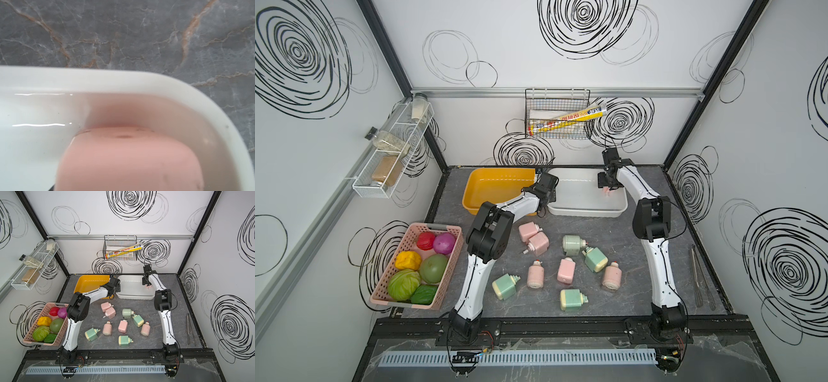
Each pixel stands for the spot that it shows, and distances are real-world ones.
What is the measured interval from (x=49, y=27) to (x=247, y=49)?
0.597 ft

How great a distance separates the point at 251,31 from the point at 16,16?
211mm

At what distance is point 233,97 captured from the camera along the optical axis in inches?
5.98

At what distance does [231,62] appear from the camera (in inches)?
6.04

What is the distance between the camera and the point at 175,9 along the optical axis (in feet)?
0.48

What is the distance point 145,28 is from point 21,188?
0.510 feet

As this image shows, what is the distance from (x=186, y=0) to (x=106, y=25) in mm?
78

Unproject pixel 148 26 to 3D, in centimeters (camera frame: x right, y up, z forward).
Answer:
(1.8, 5.6, 14.0)

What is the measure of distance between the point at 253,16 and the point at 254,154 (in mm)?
124

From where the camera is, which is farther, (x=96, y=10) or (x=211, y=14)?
(x=211, y=14)

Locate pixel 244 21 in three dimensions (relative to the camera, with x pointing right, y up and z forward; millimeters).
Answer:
(112, 66, 159)

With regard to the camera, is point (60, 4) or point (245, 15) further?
point (245, 15)

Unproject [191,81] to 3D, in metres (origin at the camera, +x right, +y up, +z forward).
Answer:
(0.057, 0.012, 0.144)

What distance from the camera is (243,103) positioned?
154mm

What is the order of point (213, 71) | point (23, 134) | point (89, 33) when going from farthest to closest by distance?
point (213, 71) → point (89, 33) → point (23, 134)

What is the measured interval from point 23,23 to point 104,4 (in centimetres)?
6.7

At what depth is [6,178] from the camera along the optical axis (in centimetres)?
10.6

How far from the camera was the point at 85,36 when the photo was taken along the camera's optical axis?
128 millimetres

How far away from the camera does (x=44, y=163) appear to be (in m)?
0.11

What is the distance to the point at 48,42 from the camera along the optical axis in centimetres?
12.2

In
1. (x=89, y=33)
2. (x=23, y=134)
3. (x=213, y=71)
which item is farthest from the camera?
(x=213, y=71)

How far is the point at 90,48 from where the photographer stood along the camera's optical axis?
0.421 ft

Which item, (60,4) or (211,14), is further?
(211,14)
